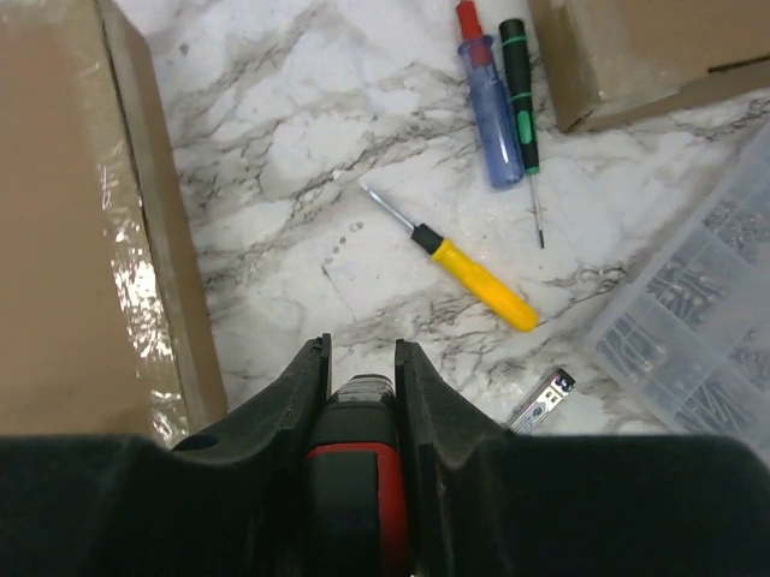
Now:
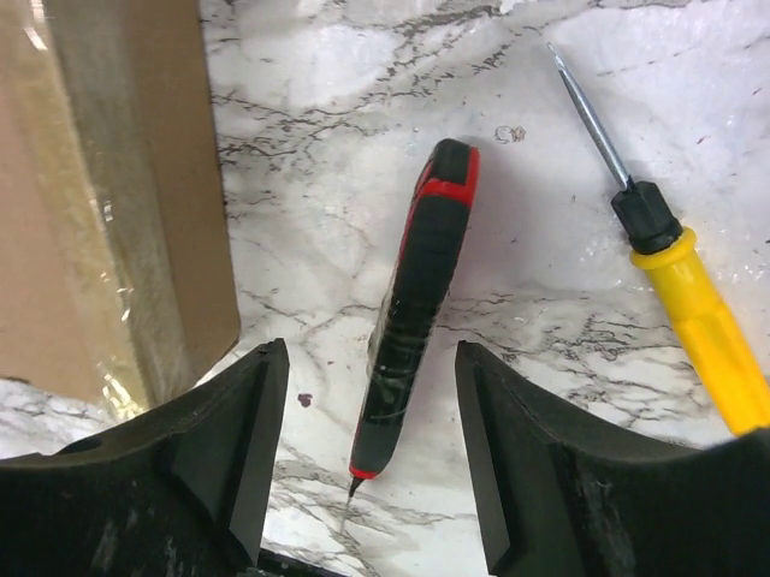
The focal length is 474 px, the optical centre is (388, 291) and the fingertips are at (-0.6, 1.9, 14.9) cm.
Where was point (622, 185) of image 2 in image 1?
[411, 229]
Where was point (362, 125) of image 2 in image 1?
[284, 244]
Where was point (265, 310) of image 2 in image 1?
[243, 380]
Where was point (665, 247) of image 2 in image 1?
[439, 246]
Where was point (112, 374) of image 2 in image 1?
[162, 409]
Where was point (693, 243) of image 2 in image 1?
[451, 243]
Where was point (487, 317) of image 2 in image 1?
[380, 326]
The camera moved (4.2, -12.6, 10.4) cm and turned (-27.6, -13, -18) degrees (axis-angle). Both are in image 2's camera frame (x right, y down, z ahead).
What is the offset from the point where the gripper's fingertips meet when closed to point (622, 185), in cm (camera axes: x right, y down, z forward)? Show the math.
Same point in image 1: (411, 229)
Lens distortion: small
Corrected for the turn = (411, 229) rotated by (27.6, 13, 18) degrees = (605, -14)
Parallax in y = -14 - 185 = -199 px
Pixels from centre = -14 - 291 = -305 px
Depth = (focal length * move down - pixels from centre * move ahead) / parallax = (474 * (-12.6) - (-305) * 10.4) / (-199) = (-5972.4 - (-3172)) / (-199) = -2800.4 / (-199) = 14.1 cm
Right of the camera = (x - centre x) * depth / focal length = (622 - 388) * 14.1 / 474 = 7.0 cm
Down from the camera = (y - centre y) * depth / focal length = (185 - 291) * 14.1 / 474 = -3.2 cm
Offset = (right, down, depth) - fingertips = (7.0, -3.2, 14.1) - (-0.6, 1.9, 14.9) = (7.6, -5.1, -0.8) cm
Between the fingers? no
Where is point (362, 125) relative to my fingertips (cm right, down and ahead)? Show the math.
Same point in image 1: (284, 244)
Lens distortion: small
Corrected for the turn = (284, 244) rotated by (27.6, 13, 18) degrees = (448, -32)
Parallax in y = -32 - 125 = -157 px
Pixels from centre = -32 - 291 = -323 px
Depth = (focal length * move down - pixels from centre * move ahead) / parallax = (474 * (-12.6) - (-323) * 10.4) / (-157) = (-5972.4 - (-3359.2)) / (-157) = -2613.2 / (-157) = 16.6 cm
Right of the camera = (x - centre x) * depth / focal length = (362 - 388) * 16.6 / 474 = -0.9 cm
Down from the camera = (y - centre y) * depth / focal length = (125 - 291) * 16.6 / 474 = -5.8 cm
Offset = (right, down, depth) - fingertips = (-0.9, -5.8, 16.6) - (-0.6, 1.9, 14.9) = (-0.3, -7.7, 1.7) cm
Between the fingers? no
